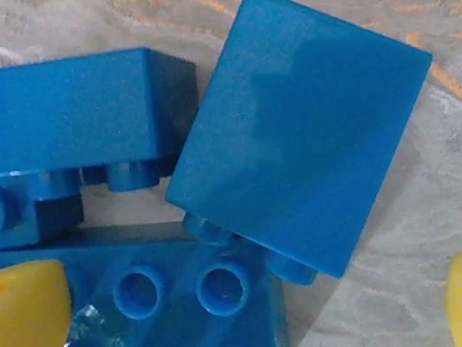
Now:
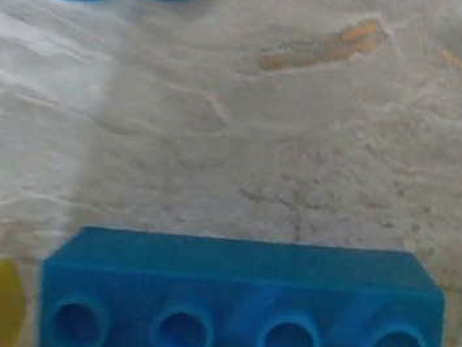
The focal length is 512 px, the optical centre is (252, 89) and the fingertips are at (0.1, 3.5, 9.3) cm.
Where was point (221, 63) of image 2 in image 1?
[411, 269]
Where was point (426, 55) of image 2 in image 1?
out of view
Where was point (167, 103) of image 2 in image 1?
[365, 307]
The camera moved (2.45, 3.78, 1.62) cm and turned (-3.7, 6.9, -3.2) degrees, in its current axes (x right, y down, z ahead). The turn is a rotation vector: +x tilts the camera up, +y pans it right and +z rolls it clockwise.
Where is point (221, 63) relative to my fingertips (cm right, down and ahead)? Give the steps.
In image 1: (411, 269)
Lens distortion: small
With the camera's turn undone = (411, 269) rotated by (3.7, -6.9, 3.2) degrees = (334, 235)
Shift in y = 235 - 63 = 172 px
Pixels from centre = 235 - 89 = 146 px
Depth = (focal length * move down - pixels from centre * move ahead) / shift = (512 * 3.78 - 146 * 1.62) / 172 = (1935.36 - 236.52) / 172 = 1698.84 / 172 = 9.9 cm
Right of the camera = (x - centre x) * depth / focal length = (221 - 252) * 9.9 / 512 = -0.6 cm
Down from the camera = (y - centre y) * depth / focal length = (63 - 89) * 9.9 / 512 = -0.5 cm
Offset = (right, down, depth) - fingertips = (-0.6, -0.5, 9.9) - (0.1, 3.5, 9.3) = (-0.7, -4.0, 0.6) cm
Would the fingertips close on that exact spot? no
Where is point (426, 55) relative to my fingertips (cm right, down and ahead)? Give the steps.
In image 1: out of view, so can't triangulate
Depth ≈ 9.6 cm
Right of the camera = (x - centre x) * depth / focal length = (426 - 252) * 9.6 / 512 = 3.3 cm
Down from the camera = (y - centre y) * depth / focal length = (55 - 89) * 9.6 / 512 = -0.6 cm
Offset = (right, down, depth) - fingertips = (3.3, -0.6, 9.6) - (0.1, 3.5, 9.3) = (3.2, -4.1, 0.3) cm
Would the fingertips close on that exact spot? no
